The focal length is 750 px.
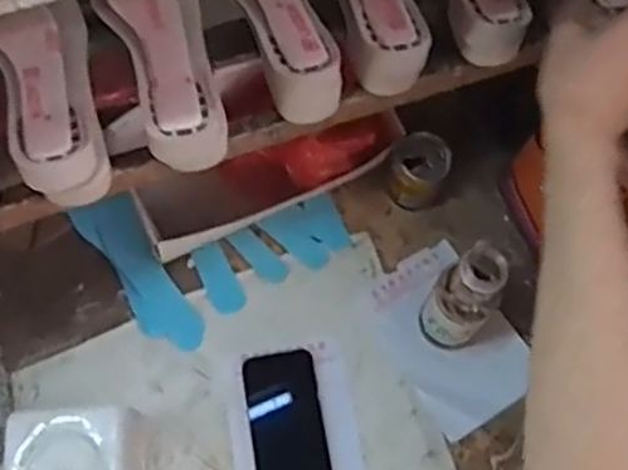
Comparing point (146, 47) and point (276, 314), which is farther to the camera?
point (276, 314)

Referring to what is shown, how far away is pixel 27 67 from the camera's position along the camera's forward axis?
540 millimetres

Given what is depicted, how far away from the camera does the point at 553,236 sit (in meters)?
0.46

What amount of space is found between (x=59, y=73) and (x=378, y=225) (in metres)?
0.43

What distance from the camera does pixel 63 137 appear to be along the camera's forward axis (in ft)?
1.63

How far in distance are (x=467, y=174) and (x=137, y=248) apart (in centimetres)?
39.1

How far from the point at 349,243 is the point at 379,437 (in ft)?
0.70

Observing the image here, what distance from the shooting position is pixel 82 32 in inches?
22.28

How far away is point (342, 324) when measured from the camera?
2.695ft

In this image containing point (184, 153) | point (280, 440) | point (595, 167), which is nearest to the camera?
point (595, 167)

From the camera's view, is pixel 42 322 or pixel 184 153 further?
pixel 42 322

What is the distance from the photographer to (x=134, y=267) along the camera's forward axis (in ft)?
2.71

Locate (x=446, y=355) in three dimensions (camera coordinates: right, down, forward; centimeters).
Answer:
(14.3, 12.9, 81.3)

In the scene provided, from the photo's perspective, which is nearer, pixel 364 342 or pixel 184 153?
pixel 184 153

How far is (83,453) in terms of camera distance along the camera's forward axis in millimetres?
661

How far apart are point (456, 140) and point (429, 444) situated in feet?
1.14

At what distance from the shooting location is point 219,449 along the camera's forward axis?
0.78 metres

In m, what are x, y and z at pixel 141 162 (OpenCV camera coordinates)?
(-0.130, -0.055, 0.560)

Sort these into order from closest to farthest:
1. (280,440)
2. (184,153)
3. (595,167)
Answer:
(595,167) < (184,153) < (280,440)

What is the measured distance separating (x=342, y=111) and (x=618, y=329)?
287 millimetres

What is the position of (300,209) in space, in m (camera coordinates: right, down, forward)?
(-0.016, -0.031, 0.866)

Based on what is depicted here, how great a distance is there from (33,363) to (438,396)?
42.7 centimetres

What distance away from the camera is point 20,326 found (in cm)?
82.3
